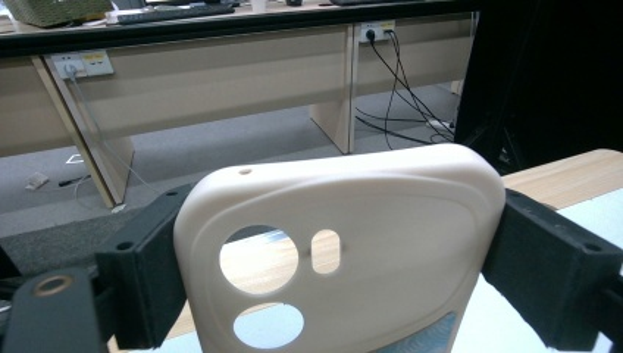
Not the pixel distance, the real one: how far is the cream phone case at 382,214 from the surface at 359,66? Tell me briefly.
roughly 62.8 in

What's the as-the-crow-flies distance from the surface at 141,136 to the surface at 281,124? Tell me briefly.
roughly 37.9 in

How much further from the lens than the surface at 441,271 is the surface at 281,124? Tell me briefly.
84.7 in farther.

quick check: the cream phone case at 382,214 or the surface at 359,66 closer to cam? Answer in a sentence.
The cream phone case at 382,214 is closest.

